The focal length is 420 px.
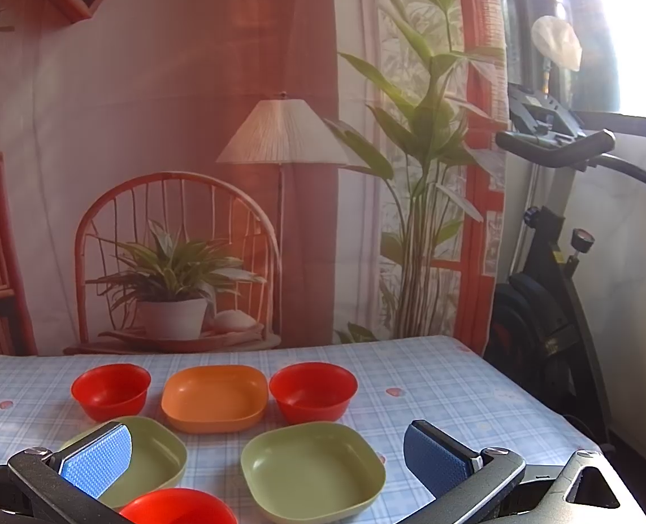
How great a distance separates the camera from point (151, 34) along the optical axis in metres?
0.654

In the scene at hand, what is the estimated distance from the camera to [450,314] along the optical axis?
92.4 centimetres

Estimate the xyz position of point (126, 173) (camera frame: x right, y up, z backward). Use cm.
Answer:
(-35.4, 17.4, -71.2)

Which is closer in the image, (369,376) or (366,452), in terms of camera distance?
(366,452)

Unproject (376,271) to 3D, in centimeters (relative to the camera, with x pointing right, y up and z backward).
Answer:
(11.1, -1.8, -87.5)

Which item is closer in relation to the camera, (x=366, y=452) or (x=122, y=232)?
(x=366, y=452)

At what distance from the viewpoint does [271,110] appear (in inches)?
29.11

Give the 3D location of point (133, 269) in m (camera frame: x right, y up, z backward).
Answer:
(-0.364, -0.008, -0.762)

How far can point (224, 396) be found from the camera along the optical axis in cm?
58.1

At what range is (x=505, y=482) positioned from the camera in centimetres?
7.4

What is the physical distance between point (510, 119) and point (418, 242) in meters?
0.364

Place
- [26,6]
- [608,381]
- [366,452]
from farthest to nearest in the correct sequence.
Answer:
[608,381]
[26,6]
[366,452]

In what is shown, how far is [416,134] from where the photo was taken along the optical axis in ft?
2.661

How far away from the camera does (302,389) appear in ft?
1.888

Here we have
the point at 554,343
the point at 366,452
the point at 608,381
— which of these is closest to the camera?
the point at 366,452

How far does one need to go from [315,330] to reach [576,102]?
4.043ft

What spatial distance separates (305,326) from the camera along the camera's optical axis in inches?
34.75

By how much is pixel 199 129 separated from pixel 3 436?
0.607 meters

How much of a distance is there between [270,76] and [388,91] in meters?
0.227

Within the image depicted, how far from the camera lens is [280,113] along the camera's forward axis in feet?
2.440

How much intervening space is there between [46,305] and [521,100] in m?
1.164

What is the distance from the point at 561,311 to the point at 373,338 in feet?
1.452
